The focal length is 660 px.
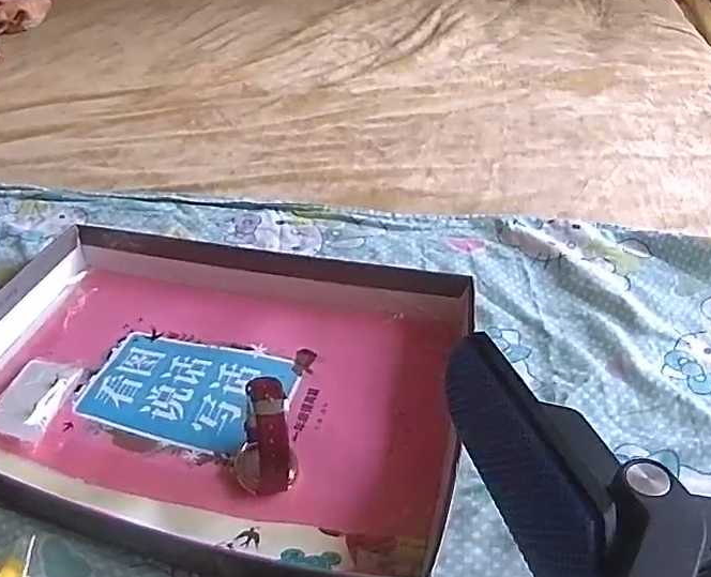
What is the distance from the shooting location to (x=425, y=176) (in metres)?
0.622

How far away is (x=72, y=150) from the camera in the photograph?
652 mm

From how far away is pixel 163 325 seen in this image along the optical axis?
0.439m

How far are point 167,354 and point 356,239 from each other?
0.605ft

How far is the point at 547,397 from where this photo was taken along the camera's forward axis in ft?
1.280

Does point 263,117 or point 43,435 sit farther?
point 263,117

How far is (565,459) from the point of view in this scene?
8.9 cm

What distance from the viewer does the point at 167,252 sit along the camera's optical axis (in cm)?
46.9

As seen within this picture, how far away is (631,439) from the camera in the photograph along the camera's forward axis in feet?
1.176

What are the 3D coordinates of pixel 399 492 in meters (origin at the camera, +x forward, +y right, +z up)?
(0.339, 0.027, -0.108)

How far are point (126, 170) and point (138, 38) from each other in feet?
1.641

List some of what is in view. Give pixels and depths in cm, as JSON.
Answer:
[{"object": "box", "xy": [447, 485], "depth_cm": 30.9}, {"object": "pink book", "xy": [195, 399], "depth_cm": 38.0}]

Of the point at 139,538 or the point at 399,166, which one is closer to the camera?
the point at 139,538

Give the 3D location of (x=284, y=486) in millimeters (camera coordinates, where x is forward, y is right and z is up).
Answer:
(320, -31, -100)

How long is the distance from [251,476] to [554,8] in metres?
1.055

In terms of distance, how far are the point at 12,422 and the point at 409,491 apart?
0.225 m

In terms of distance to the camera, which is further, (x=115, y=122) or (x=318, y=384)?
(x=115, y=122)

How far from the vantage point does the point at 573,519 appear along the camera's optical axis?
84mm
